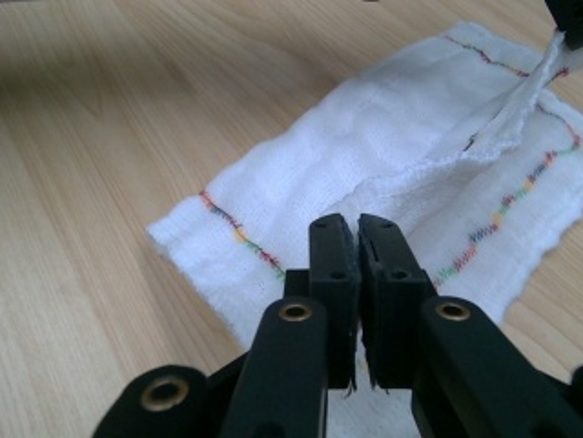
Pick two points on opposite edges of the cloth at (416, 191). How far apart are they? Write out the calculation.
Real size ≈ 16.2 cm
Edges: (339, 86), (504, 313)
Size in the image = √((504 - 339)² + (313 - 86)²) = 281 px
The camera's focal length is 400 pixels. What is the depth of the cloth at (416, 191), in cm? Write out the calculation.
Depth = focal length × real size / size in the image = 400 × 16.2 / 281 = 23.1 cm
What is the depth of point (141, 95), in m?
0.230
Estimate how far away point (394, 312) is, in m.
0.076
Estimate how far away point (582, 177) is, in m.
0.242
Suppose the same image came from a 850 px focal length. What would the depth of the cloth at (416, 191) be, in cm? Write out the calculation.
Depth = focal length × real size / size in the image = 850 × 16.2 / 281 = 49.0 cm
